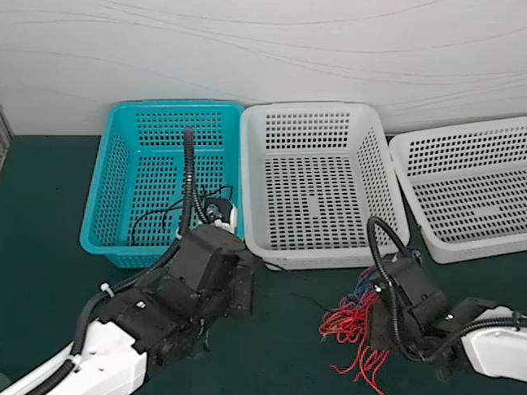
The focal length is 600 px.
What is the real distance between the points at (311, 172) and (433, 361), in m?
0.303
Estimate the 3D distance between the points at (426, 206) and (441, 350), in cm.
43.8
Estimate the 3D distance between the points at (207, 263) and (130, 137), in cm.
64.8
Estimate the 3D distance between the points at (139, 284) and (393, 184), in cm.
55.7
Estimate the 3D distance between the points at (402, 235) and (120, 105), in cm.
58.4
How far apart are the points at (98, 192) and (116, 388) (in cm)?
55.0
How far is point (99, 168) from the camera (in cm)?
104.8
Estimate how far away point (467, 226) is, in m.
1.018
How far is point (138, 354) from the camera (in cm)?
54.3
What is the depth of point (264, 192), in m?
1.139
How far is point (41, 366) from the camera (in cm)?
50.5
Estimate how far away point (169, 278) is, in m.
0.623
